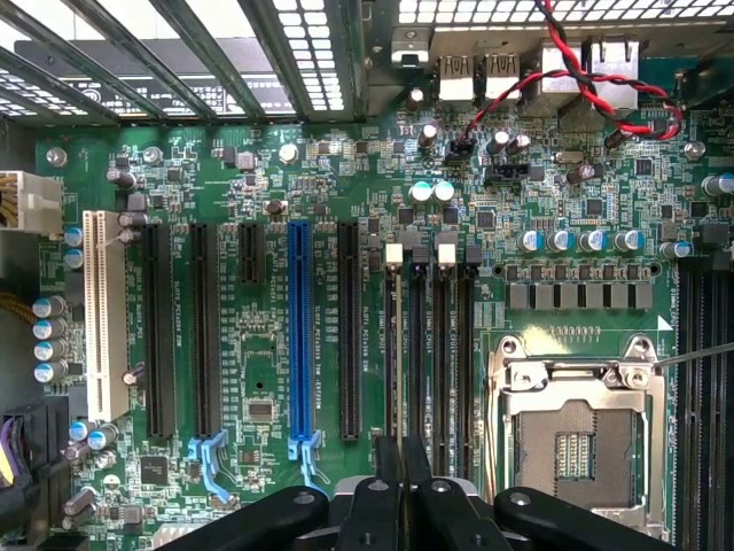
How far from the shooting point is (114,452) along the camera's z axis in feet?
0.647

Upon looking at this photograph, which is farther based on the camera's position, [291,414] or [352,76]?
[291,414]

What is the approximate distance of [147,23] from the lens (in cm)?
19.9

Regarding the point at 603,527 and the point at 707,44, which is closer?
the point at 603,527

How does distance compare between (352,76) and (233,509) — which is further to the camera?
(233,509)

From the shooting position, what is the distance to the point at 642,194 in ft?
0.623

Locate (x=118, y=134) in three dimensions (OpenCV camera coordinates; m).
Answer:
(-0.107, -0.063, 0.193)

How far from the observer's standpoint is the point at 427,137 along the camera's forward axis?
0.180 meters

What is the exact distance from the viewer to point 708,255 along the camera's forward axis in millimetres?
192

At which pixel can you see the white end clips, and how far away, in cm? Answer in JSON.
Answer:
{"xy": [397, 253], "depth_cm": 17.5}

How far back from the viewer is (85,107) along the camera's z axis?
17.2 centimetres

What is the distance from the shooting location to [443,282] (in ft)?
0.625

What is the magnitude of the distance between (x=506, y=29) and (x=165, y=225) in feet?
0.501

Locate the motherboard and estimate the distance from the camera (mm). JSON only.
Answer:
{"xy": [551, 207], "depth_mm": 191}

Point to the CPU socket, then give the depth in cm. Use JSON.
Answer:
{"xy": [578, 442], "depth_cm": 19.2}

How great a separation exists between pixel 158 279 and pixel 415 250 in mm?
109

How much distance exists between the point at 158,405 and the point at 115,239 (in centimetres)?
7.2

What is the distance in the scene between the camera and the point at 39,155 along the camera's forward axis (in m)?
0.194

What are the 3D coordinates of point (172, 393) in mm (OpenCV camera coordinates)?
(-84, 49, 195)

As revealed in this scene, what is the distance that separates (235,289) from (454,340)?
0.316 ft
